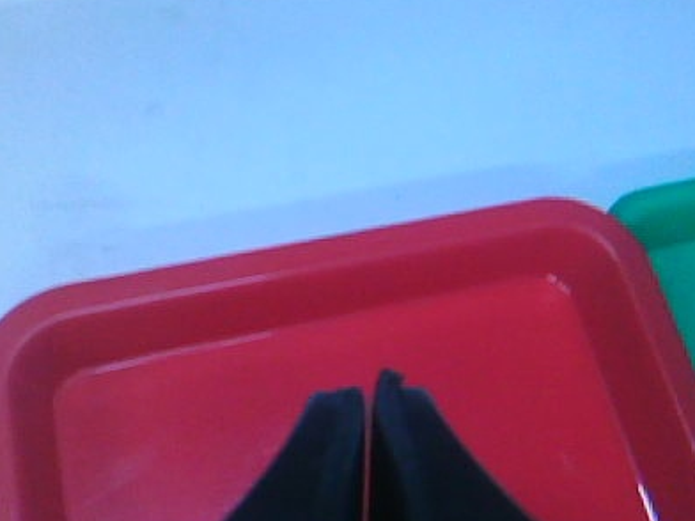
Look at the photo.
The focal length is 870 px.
- The surface at (x=268, y=84) — depth?
- 15.7 inches
- Which lies at a shorter distance from the camera: the surface at (x=148, y=52) or the surface at (x=341, y=284)?
- The surface at (x=341, y=284)
- i need the depth for the surface at (x=62, y=287)
- 12.5 inches
- Say the depth of the surface at (x=176, y=107).
- 15.2 inches
- The surface at (x=300, y=392) — depth?
- 13.5 inches
- What's the depth of the surface at (x=11, y=87) in this frame?
- 14.9 inches
